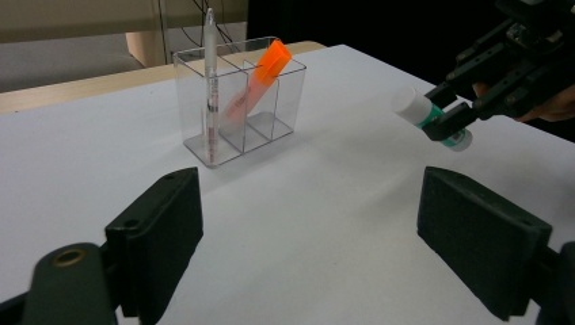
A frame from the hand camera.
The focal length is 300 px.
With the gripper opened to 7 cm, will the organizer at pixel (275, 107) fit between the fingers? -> no
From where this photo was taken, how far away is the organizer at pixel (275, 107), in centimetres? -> 32.1 cm
